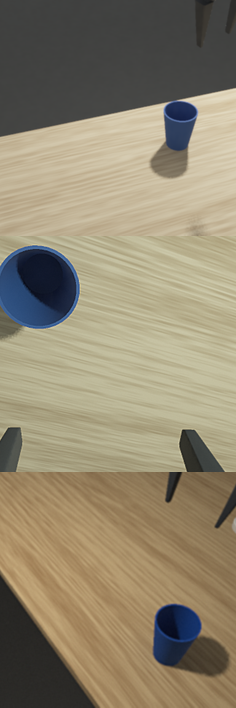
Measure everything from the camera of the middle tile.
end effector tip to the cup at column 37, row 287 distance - 28 centimetres.
